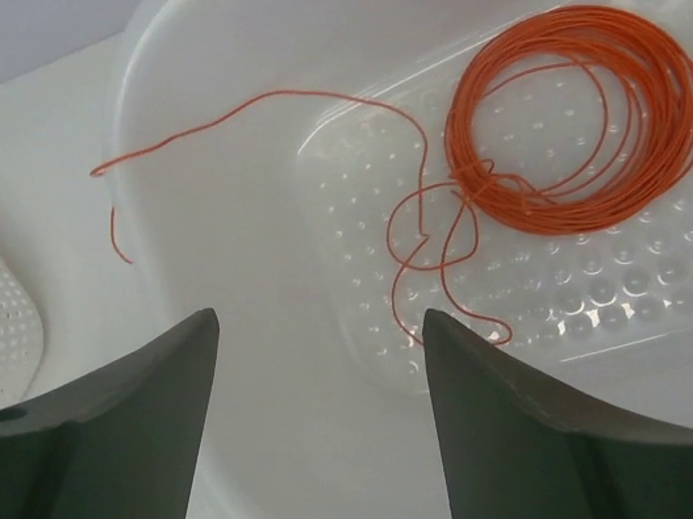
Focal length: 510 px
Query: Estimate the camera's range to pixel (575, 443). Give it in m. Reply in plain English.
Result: Pixel (575, 443) sits 0.062 metres from the camera.
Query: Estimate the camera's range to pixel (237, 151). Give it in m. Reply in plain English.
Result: Pixel (237, 151) sits 0.312 metres from the camera.
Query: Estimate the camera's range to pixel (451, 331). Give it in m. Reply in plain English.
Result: Pixel (451, 331) sits 0.125 metres from the camera.
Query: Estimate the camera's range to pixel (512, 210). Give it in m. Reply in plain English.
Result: Pixel (512, 210) sits 0.313 metres from the camera.
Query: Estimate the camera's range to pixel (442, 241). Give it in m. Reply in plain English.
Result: Pixel (442, 241) sits 0.336 metres from the camera.
